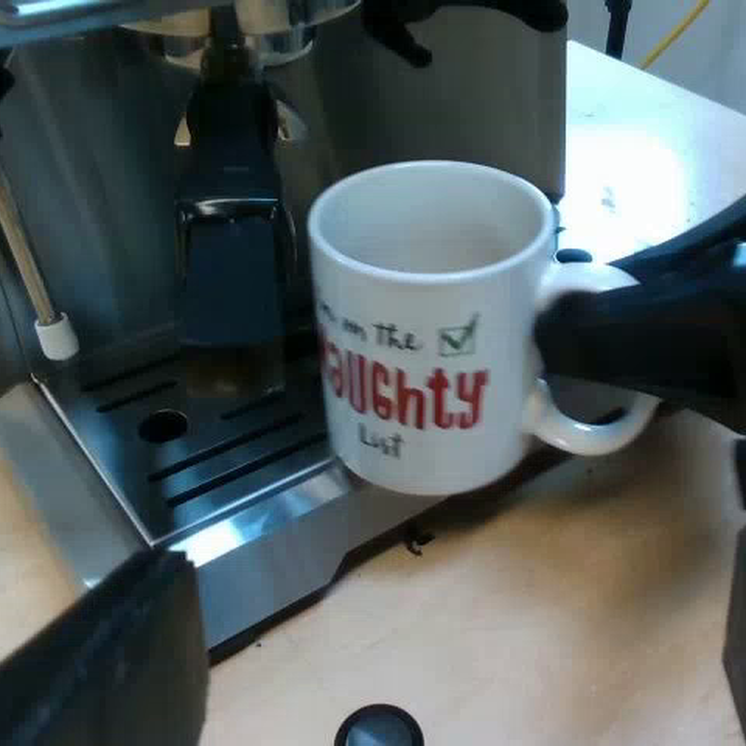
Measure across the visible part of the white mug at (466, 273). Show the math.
Physical size ≈ 11.4 cm
Edge pixels: (446, 162), (503, 474)
Size in the image = √((503 − 446)² + (474 − 162)²) = 317 px
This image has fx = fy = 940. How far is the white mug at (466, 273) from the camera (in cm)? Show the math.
Distance from the camera = focal length × physical size ÷ size in the image = 940 × 11.4 ÷ 317 = 33.8 cm
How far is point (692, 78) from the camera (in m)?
1.52
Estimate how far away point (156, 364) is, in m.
0.40
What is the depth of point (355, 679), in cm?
34.6
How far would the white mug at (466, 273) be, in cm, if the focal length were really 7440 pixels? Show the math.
Distance from the camera = focal length × physical size ÷ size in the image = 7440 × 11.4 ÷ 317 = 267.6 cm
